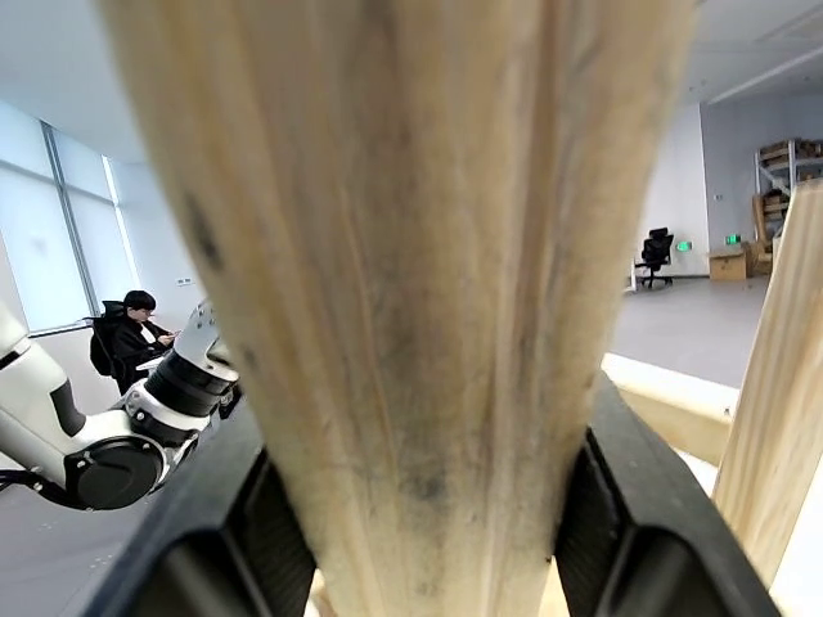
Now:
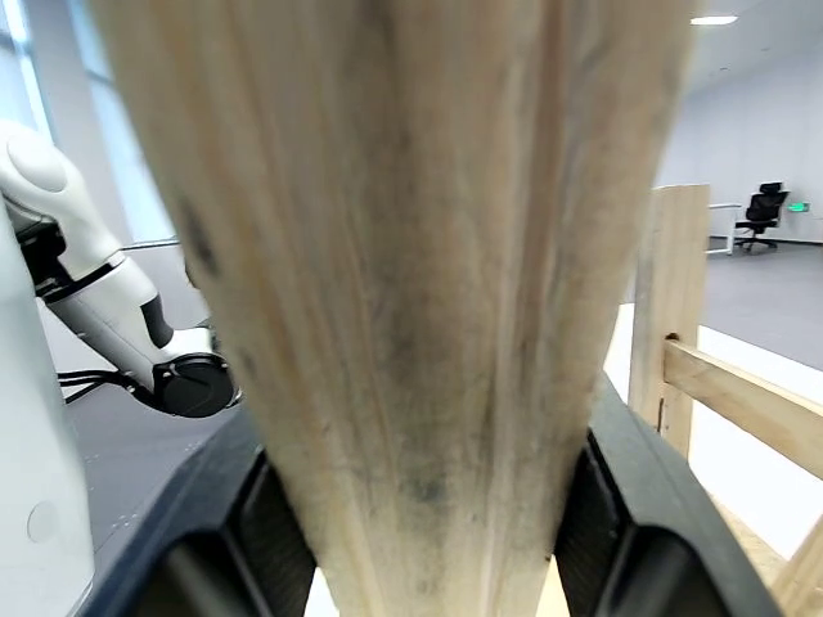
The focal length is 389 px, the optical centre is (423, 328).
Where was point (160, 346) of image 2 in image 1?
[71, 434]
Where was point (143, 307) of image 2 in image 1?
[53, 394]
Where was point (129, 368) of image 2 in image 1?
[36, 463]
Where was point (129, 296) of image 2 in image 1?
[37, 383]
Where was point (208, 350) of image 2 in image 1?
[127, 432]
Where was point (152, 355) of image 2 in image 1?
[63, 445]
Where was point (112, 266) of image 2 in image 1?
[18, 354]
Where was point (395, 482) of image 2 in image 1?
moved
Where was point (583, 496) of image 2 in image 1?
on the gripper
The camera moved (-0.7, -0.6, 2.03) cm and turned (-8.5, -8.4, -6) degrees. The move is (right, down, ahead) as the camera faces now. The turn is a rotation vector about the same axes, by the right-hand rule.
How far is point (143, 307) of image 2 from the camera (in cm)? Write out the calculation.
Match in image 1: (53, 394)
Lens distortion: small
With the camera's turn undone = (53, 394) rotated by (8.5, 8.4, 6) degrees = (149, 300)
Shift in y = 300 - 307 = -7 px, too small to triangulate
Estimated depth ≈ 33.8 cm
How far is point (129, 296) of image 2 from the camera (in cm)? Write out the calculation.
Match in image 1: (37, 383)
Lens distortion: small
With the camera's turn undone = (37, 383) rotated by (8.5, 8.4, 6) degrees = (137, 289)
Shift in x = 137 - 129 = 8 px, too small to triangulate
Estimated depth ≈ 32.9 cm
